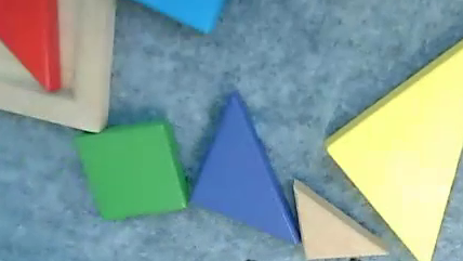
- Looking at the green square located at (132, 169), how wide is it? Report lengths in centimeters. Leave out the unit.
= 3.7
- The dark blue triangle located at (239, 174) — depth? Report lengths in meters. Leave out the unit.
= 0.185
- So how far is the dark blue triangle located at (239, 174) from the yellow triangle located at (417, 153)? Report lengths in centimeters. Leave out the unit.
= 6.6
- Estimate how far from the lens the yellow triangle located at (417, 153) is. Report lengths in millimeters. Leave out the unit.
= 178
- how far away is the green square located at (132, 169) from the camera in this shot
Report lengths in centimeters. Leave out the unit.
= 18.6
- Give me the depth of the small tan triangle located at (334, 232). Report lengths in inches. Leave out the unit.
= 7.6
